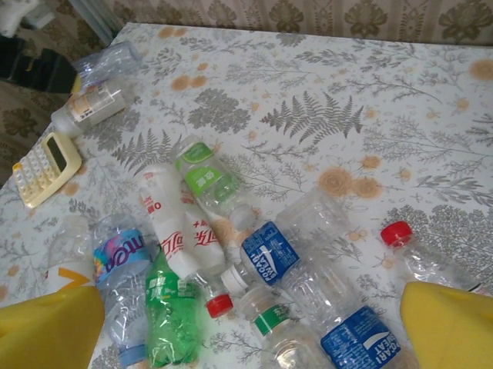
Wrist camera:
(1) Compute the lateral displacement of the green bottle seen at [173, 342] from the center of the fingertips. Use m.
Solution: left 0.08
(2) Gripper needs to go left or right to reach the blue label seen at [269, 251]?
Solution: right
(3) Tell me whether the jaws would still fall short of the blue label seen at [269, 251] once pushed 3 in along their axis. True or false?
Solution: True
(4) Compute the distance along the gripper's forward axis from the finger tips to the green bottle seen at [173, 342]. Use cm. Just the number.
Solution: 16
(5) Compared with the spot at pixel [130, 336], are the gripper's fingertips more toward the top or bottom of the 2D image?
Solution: Top
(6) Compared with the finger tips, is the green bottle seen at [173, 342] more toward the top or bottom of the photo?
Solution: Bottom
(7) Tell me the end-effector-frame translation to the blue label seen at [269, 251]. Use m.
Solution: right 0.02; down 0.14; forward 0.20
